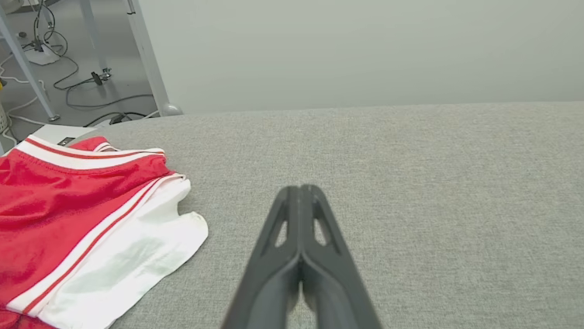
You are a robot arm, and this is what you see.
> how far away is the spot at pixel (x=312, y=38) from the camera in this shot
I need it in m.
roughly 0.634m
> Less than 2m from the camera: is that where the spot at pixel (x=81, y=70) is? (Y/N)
Y
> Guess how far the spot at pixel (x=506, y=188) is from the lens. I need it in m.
roughly 0.310m
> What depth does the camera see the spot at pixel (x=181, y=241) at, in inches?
roughly 10.8in
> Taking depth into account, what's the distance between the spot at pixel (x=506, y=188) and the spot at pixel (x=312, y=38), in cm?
roughly 42.1cm
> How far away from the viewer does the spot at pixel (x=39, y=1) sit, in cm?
roughly 200.1cm
